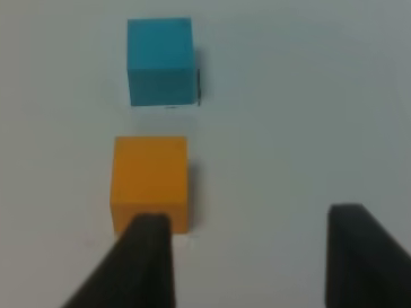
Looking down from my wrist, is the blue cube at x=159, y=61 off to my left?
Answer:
yes
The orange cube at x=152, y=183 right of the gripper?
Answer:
no
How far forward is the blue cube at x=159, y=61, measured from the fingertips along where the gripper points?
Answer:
0.276 m
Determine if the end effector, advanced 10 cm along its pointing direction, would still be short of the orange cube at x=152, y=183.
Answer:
yes
